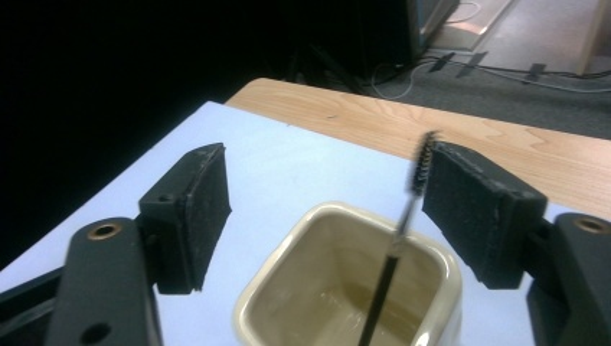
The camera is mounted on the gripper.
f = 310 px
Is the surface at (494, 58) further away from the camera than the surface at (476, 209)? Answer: Yes.
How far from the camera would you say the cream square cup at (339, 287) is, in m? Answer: 0.217 m.
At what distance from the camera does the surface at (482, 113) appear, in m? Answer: 1.289 m.
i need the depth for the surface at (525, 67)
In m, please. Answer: 1.390 m.
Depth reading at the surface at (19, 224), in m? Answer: 0.733 m.
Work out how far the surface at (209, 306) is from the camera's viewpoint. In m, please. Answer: 0.274 m.
